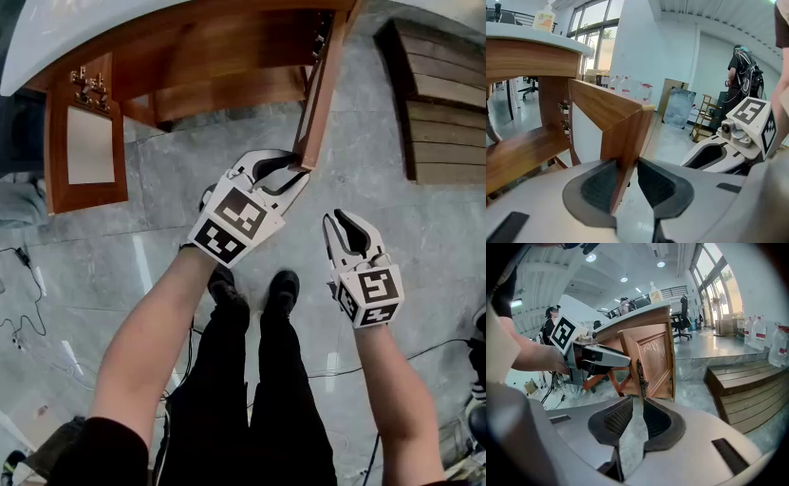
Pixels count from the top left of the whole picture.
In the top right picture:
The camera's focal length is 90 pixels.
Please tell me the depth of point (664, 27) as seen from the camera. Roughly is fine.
1.76 metres

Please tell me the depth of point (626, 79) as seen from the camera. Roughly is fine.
1.81 metres

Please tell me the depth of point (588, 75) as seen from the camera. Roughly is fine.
2.32 metres

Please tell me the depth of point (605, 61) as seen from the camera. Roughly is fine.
2.79 metres

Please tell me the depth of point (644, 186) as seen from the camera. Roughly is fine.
0.09 metres

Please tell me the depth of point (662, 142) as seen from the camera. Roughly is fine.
1.25 metres

